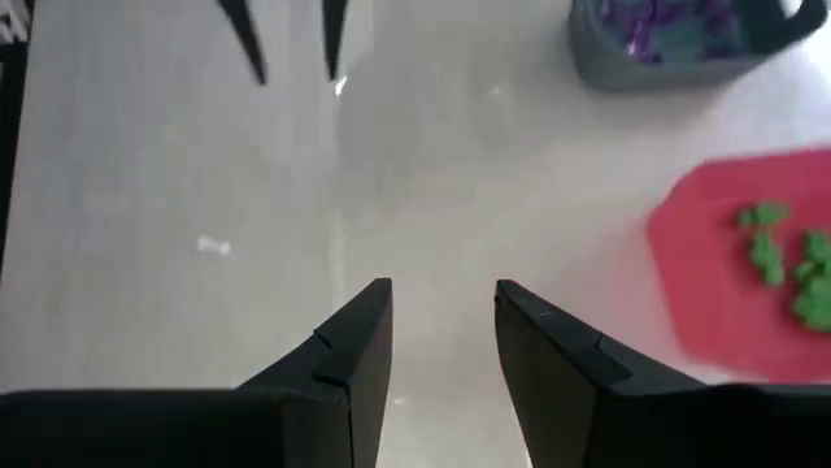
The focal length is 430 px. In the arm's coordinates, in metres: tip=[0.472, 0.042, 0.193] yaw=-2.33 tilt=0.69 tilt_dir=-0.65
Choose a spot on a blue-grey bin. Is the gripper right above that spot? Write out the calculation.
Blue-grey bin: at (613, 72)
Spot straight below the gripper: (455, 351)
Error right in the picture ≈ 0.119 m
Error up in the picture ≈ 0.189 m
Picture right, in the arm's axes = (cos(yaw), sin(yaw)) = (cos(-2.33), sin(-2.33)) = (-0.688, -0.725)
Picture up, in the arm's axes = (-sin(yaw), cos(yaw)) = (0.725, -0.688)
Move = error right × picture right + error up × picture up = 0.119 × (-0.688, -0.725) + 0.189 × (0.725, -0.688) = (0.055, -0.216) m
New position = tip + move = (0.472, 0.042) + (0.055, -0.216) = (0.527, -0.174) m
Length of the move = √(0.055² + (-0.216)²) = 0.223 m
Lined up (within 0.02 m)? 0.223 ≥ 0.02, so no
